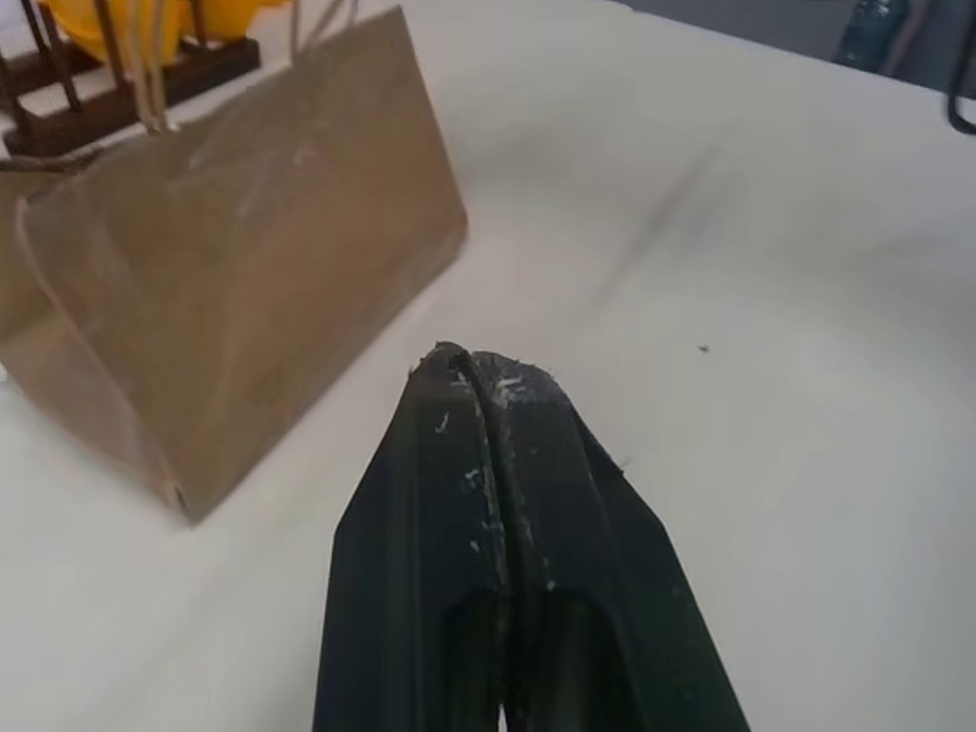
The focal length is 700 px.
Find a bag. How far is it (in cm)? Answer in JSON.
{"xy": [260, 258], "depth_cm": 26.2}
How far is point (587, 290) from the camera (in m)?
0.351
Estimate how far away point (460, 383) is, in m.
0.082
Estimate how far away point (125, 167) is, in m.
0.216
